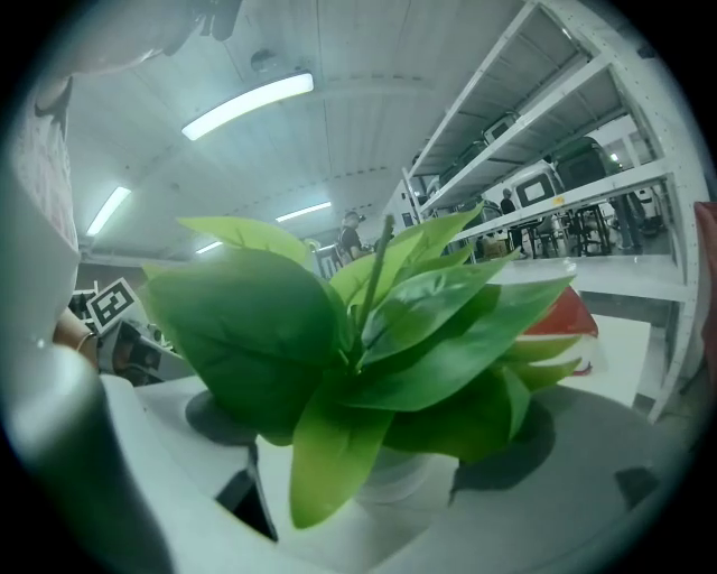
**Question:** From where this photo was taken, how far away is the spot at pixel column 333, row 232 (metres)?
**Answer:** 4.82

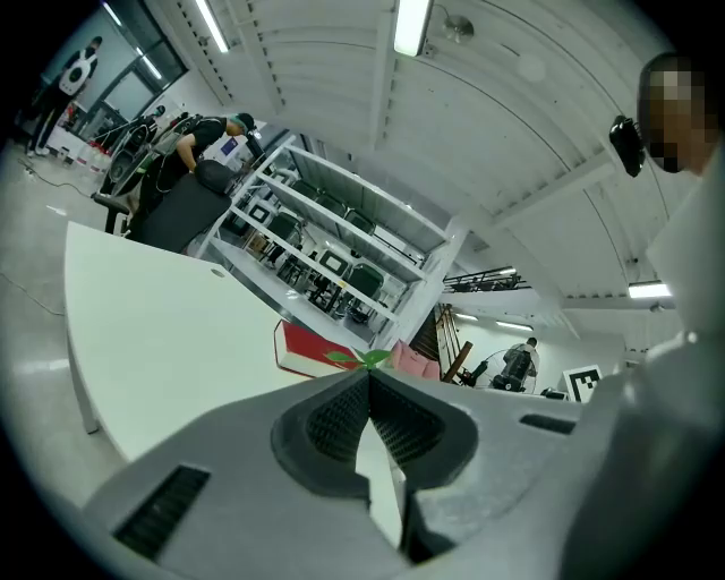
**Question:** From where this photo was taken, how far away is the spot at pixel column 432, row 256 (metres)?
**Answer:** 1.85

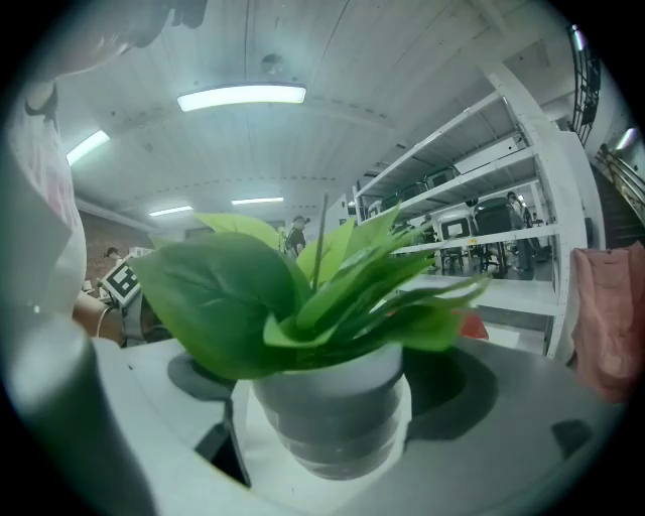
**Question:** From where this photo was taken, how far away is the spot at pixel column 459, row 259 (metres)?
**Answer:** 3.08

